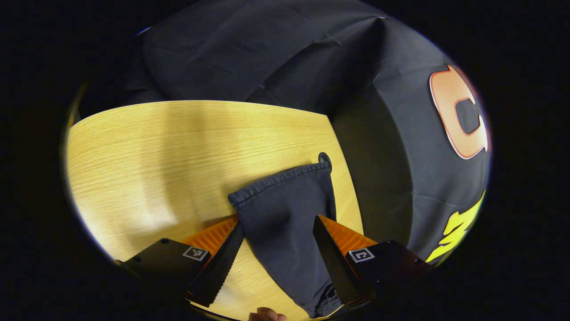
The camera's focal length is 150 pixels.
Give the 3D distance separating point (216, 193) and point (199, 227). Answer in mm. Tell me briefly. approx 42 mm
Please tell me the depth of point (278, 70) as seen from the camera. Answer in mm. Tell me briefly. I'd say 367 mm.
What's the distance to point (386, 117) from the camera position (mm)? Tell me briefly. About 251 mm from the camera.
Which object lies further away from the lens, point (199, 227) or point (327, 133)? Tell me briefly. My answer is point (327, 133).
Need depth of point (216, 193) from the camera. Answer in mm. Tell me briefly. It's roughly 122 mm from the lens.
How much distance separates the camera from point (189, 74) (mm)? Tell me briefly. It's 237 mm away.
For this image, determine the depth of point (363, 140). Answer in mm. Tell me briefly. About 321 mm.
